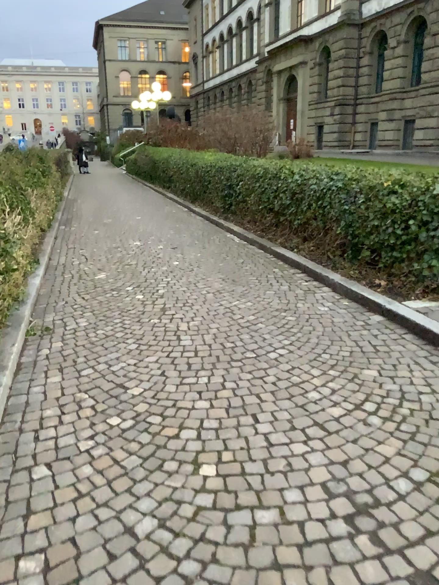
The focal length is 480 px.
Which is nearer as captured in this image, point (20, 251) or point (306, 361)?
point (306, 361)

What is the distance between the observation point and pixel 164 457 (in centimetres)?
236

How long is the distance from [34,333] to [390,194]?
3.61 m

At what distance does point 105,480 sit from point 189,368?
1.20 metres

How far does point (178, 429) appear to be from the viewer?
2586 millimetres

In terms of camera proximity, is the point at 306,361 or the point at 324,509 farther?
the point at 306,361

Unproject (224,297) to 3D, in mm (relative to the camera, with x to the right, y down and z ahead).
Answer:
(54, 107, 4699)

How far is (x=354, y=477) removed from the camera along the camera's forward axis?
2.18 meters

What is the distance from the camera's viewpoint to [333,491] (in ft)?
6.89

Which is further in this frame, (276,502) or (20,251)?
(20,251)

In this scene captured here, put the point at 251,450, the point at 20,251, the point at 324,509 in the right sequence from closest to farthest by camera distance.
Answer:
the point at 324,509 < the point at 251,450 < the point at 20,251

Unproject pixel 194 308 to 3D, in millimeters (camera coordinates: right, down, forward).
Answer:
(-221, 205, 4418)

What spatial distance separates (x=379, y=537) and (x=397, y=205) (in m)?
3.47

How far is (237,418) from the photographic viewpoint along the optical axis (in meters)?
2.68

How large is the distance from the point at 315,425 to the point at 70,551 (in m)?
1.36

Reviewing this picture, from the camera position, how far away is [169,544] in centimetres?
184

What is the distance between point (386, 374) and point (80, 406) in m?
1.94

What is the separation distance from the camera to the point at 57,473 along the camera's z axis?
225 cm

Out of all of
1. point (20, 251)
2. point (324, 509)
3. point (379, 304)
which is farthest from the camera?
point (20, 251)

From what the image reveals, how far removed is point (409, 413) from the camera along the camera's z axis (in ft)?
8.82

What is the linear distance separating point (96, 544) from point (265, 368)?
170cm

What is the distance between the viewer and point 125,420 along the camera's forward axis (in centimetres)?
269

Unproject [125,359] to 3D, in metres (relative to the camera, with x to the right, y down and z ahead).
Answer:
(-0.67, 0.52, 3.46)
